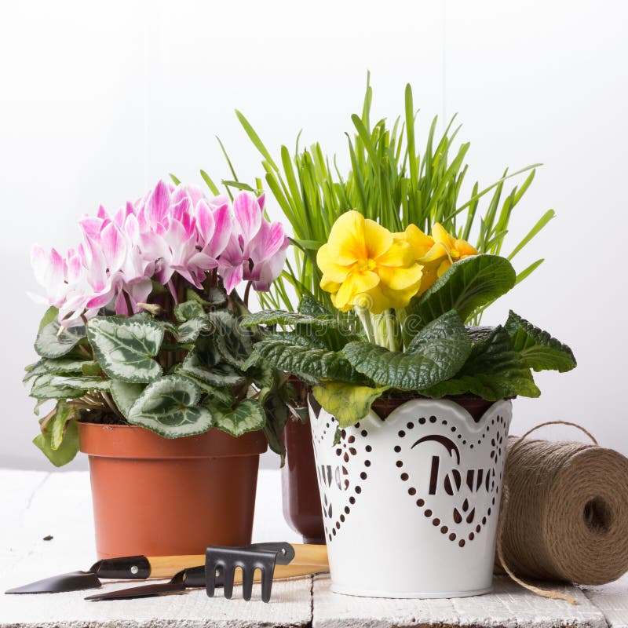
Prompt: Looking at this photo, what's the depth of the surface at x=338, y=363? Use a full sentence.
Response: The distance between the camera and the surface at x=338, y=363 comes out to 745 mm.

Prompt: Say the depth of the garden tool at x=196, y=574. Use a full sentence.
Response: The camera depth at the garden tool at x=196, y=574 is 768 mm.

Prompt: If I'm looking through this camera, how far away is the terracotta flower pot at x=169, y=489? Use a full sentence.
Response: The distance from the camera to the terracotta flower pot at x=169, y=489 is 818 mm.

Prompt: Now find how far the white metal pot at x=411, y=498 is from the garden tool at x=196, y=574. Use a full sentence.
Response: The white metal pot at x=411, y=498 lies at a distance from the garden tool at x=196, y=574 of about 145 mm.

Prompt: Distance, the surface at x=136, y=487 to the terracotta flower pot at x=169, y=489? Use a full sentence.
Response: A string stretched from the surface at x=136, y=487 to the terracotta flower pot at x=169, y=489 would measure 23 mm.

